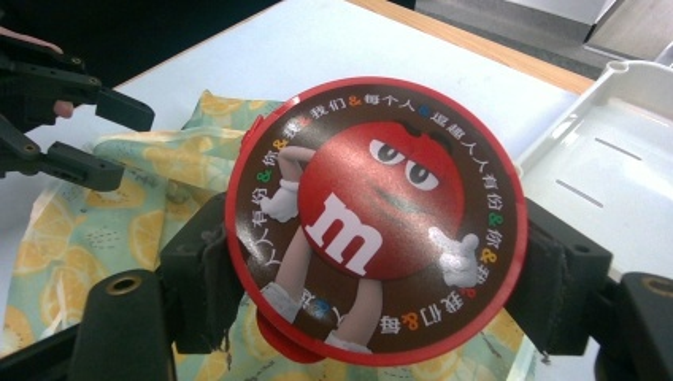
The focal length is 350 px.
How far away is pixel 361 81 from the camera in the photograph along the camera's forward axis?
82 mm

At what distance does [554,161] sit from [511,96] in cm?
8.7

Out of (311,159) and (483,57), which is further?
(483,57)

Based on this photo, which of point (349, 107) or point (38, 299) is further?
point (38, 299)

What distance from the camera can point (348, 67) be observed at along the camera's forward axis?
0.39 metres

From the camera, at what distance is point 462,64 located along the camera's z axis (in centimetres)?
37.2

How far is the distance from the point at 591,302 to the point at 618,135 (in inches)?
11.99

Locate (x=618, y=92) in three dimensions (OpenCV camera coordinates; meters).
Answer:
(0.255, -0.088, 0.309)

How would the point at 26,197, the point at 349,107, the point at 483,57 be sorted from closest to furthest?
the point at 349,107, the point at 26,197, the point at 483,57

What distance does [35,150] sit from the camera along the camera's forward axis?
0.20 meters

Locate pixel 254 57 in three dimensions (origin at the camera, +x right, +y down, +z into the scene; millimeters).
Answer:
(-97, -158, 413)

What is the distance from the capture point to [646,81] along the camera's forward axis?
0.964 feet

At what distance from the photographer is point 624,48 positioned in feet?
4.33

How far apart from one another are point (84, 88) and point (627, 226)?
404 millimetres

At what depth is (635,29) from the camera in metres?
1.38

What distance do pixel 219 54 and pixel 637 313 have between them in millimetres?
455

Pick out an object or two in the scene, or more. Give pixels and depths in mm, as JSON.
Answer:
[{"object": "tin", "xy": [375, 218], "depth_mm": 74}, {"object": "bag", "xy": [102, 230], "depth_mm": 214}]

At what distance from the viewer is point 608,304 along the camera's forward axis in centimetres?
6.5
